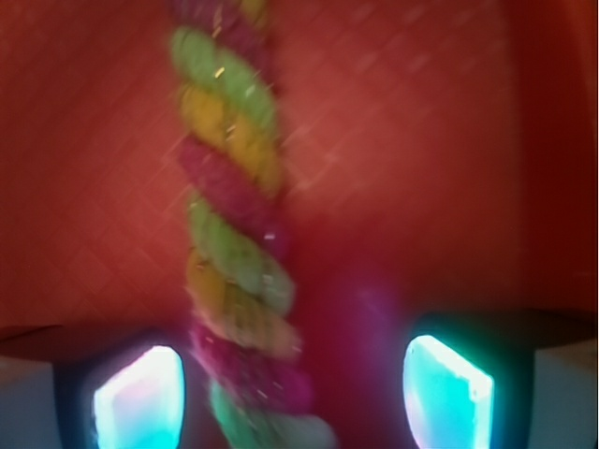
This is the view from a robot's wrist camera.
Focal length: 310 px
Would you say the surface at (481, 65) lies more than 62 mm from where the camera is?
yep
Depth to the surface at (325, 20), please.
78 mm
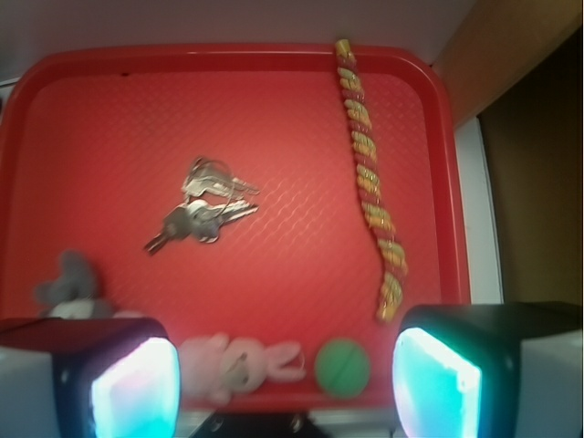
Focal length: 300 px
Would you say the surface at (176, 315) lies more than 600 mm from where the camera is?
nope
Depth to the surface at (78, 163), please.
267 mm
